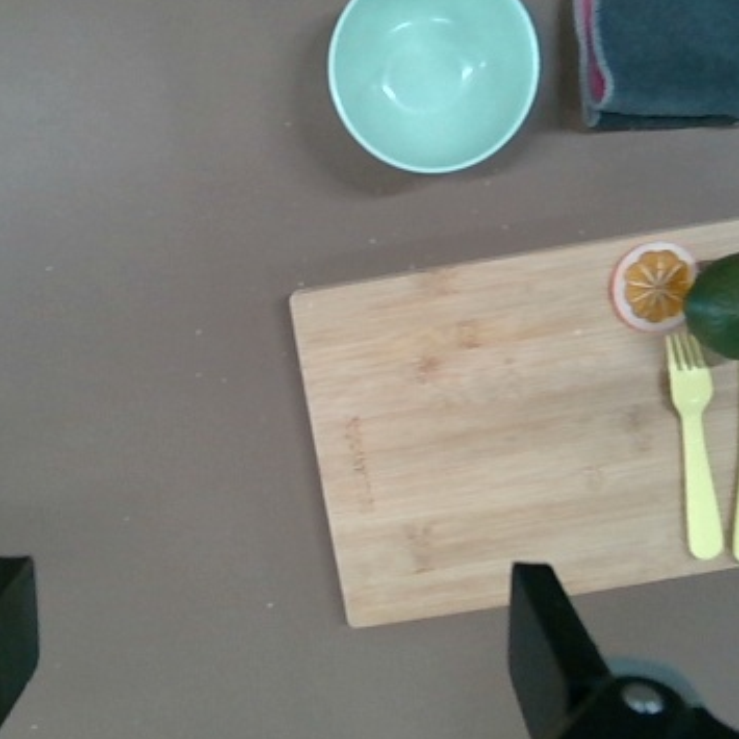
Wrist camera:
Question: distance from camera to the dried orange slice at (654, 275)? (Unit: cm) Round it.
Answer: Roughly 51 centimetres.

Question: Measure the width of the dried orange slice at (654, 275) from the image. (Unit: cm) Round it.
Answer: Probably around 5 centimetres.

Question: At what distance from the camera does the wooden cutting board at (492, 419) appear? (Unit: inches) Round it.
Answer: Around 21 inches.

